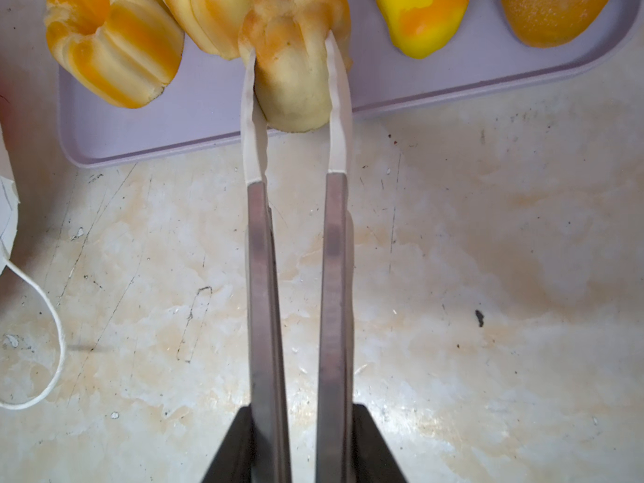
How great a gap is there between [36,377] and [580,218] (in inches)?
16.17

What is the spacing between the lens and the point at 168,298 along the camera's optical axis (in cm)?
22.8

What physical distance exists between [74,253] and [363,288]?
239 millimetres

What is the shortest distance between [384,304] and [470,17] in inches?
6.48

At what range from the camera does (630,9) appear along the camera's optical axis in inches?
6.76

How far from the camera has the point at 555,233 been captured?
0.18 meters

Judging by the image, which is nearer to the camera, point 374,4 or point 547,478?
point 547,478

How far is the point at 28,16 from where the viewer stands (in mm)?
271

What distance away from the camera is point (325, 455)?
2.75 inches

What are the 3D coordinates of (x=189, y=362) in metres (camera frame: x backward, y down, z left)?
(-0.222, 0.083, 0.098)

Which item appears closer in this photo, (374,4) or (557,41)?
(557,41)

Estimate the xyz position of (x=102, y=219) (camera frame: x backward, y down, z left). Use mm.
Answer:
(-244, -17, 180)

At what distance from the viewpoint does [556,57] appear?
7.19 inches

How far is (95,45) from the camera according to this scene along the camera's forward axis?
0.19 meters

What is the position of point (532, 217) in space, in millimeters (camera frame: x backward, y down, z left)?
(-183, -12, -115)

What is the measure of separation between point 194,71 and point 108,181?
10.9 cm

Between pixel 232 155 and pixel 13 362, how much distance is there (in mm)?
268

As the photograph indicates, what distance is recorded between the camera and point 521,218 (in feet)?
0.60

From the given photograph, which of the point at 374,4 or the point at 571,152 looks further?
the point at 374,4

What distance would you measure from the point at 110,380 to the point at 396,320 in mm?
226

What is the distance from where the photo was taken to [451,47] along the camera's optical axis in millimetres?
194
